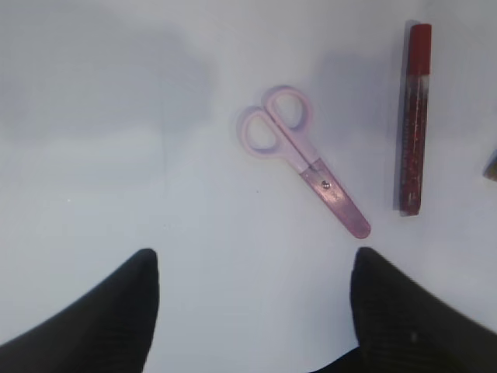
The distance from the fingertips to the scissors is 15.0 centimetres.
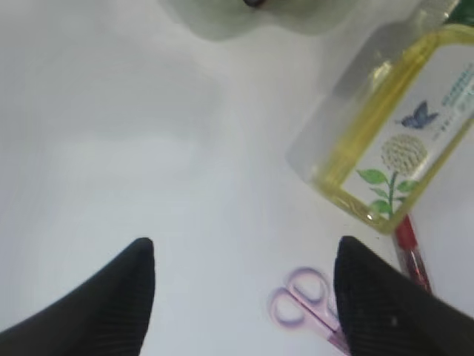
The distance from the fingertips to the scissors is 20.7 centimetres.
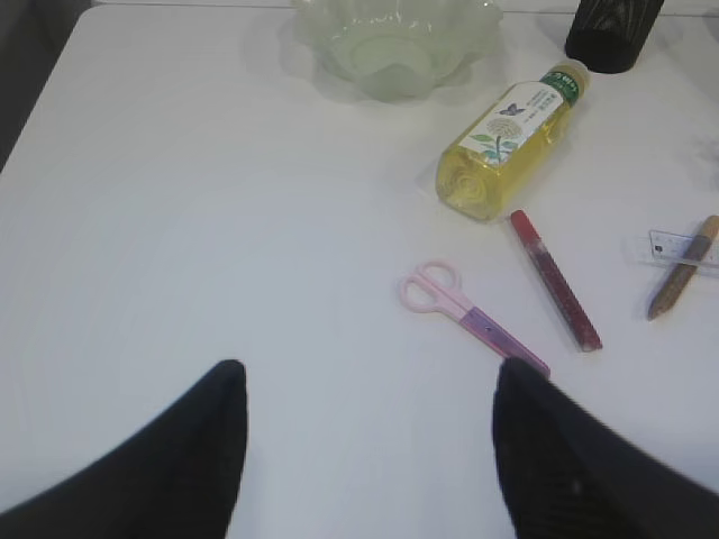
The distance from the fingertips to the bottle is 34.1 centimetres.
